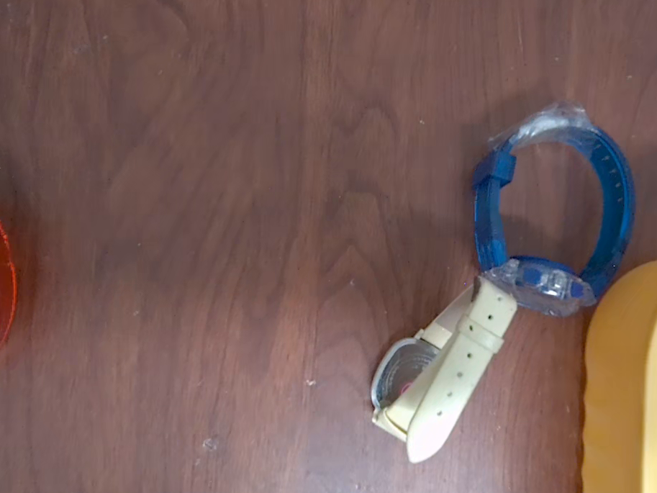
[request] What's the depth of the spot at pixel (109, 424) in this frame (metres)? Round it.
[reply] Roughly 0.21 metres.
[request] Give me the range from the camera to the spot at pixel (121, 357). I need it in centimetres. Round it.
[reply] The depth is 21 centimetres.
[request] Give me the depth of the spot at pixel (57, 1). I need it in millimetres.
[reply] That's 212 millimetres.
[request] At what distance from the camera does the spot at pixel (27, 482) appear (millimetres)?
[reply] The camera is 207 millimetres from the spot at pixel (27, 482).
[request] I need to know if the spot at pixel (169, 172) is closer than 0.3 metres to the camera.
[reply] yes
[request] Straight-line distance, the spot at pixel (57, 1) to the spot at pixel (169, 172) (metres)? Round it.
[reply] approx 0.07 metres
